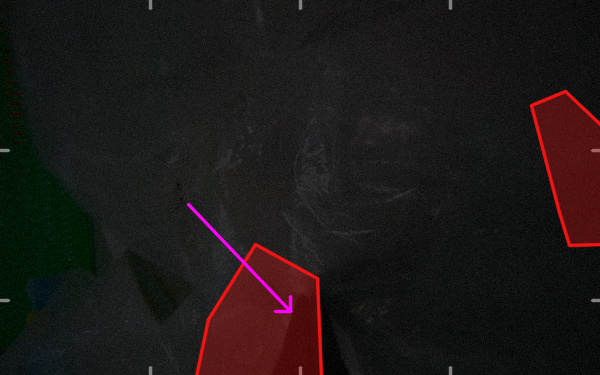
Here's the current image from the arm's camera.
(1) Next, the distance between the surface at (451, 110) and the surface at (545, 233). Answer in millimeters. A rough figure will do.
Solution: 43
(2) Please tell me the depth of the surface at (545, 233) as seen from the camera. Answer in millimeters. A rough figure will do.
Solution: 61
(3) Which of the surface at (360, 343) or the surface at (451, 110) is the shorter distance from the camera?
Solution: surface at (451, 110)
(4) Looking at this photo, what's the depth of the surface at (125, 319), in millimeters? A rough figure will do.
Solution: 185
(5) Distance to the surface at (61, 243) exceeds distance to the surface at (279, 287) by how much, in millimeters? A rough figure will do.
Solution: 99
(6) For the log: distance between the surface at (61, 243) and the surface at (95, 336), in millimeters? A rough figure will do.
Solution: 89
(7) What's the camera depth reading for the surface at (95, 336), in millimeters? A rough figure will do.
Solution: 190
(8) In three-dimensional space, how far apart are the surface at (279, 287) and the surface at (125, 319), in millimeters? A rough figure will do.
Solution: 178
